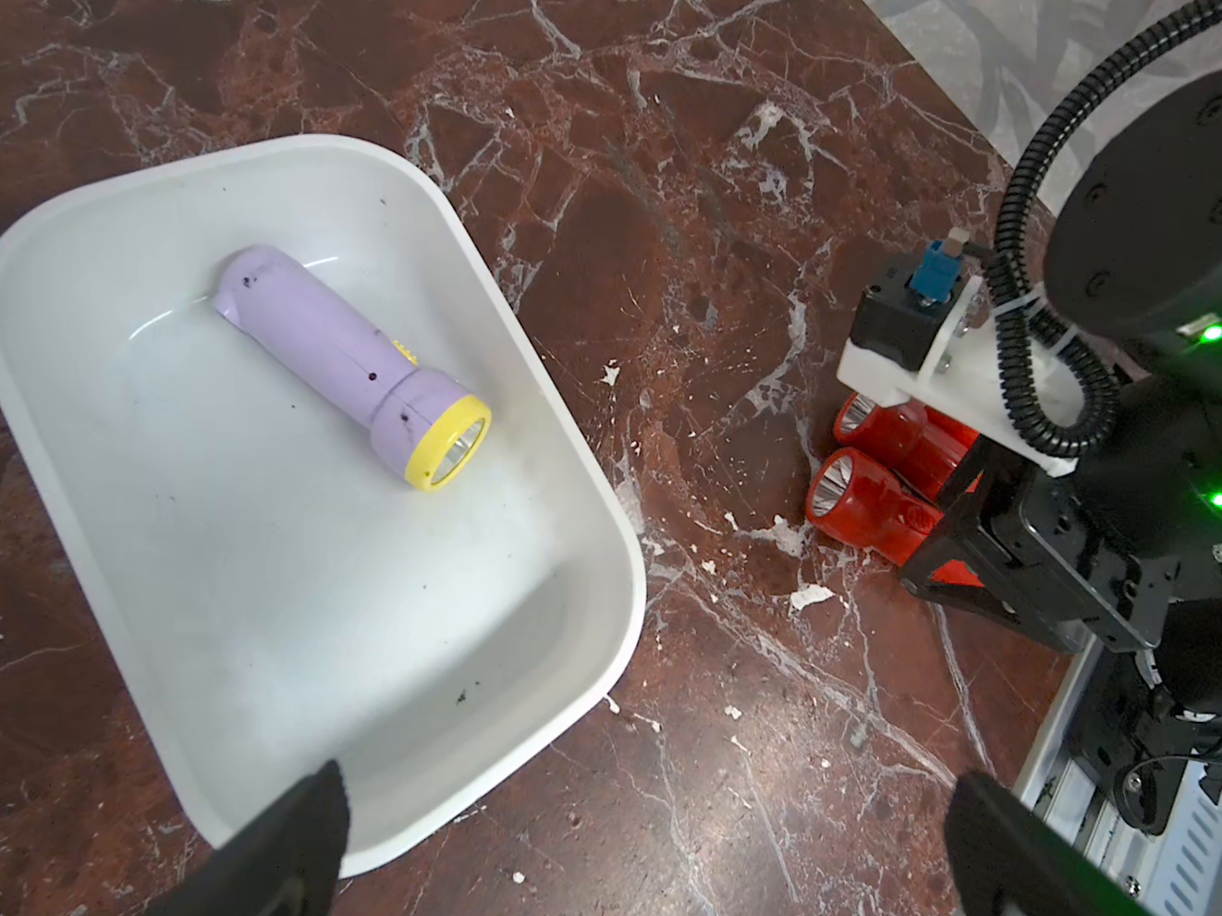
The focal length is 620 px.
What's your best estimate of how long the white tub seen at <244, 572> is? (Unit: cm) Around 24.6 cm.
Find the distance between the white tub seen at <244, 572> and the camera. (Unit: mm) Around 259 mm.
